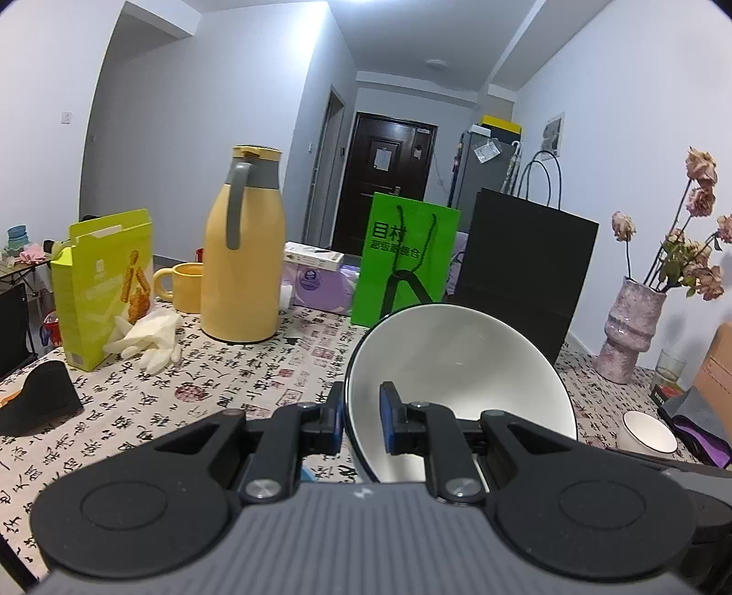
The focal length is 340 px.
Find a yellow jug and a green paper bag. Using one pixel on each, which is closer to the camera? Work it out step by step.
Yellow jug: at (245, 228), depth ≈ 49.5 cm
Green paper bag: at (410, 236), depth ≈ 67.5 cm
Compare the depths: 49.5 < 67.5
Closer: yellow jug
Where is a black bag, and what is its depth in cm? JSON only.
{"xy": [527, 252], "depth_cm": 63.1}
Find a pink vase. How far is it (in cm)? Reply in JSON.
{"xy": [634, 315], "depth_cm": 62.0}
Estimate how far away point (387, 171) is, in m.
4.910
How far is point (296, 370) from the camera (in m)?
0.514
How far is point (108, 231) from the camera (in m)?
0.385
